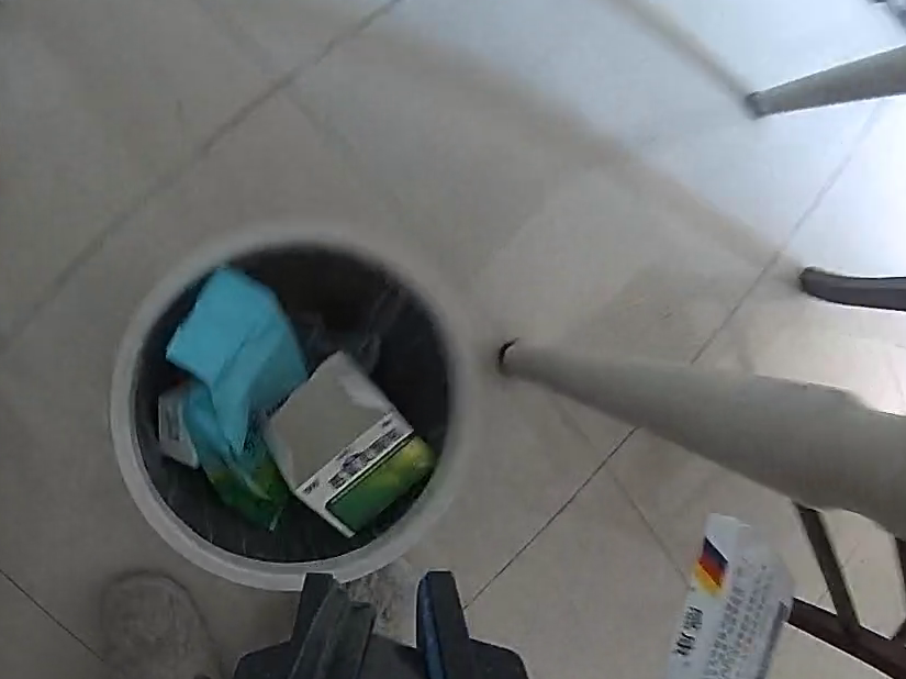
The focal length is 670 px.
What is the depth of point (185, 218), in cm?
65.9
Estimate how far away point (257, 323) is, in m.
0.443
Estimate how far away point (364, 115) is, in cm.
68.9
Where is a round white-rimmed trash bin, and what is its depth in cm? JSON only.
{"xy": [358, 297], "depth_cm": 52.9}
